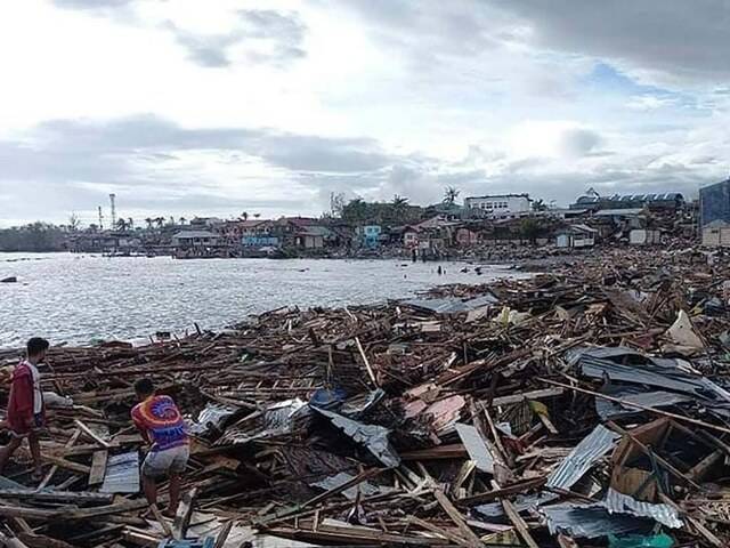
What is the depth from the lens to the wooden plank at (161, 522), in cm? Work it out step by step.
Edge pixels: (151, 504), (171, 537)
Actual size across the line of sight: about 33.8 cm
Apparent size = sqrt((171 - 151)^2 + (537 - 504)^2) = 39 px
Focal length: about 680 px
Distance from the camera = focal length * actual size / apparent size = 680 * 33.8 / 39 = 589.3 cm
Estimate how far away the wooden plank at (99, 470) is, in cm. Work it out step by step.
Edge pixels: (101, 449), (94, 486)
Actual size across the line of sight: about 39.3 cm
Apparent size = sqrt((101 - 94)^2 + (486 - 449)^2) = 38 px
Distance from the camera = focal length * actual size / apparent size = 680 * 39.3 / 38 = 703.3 cm
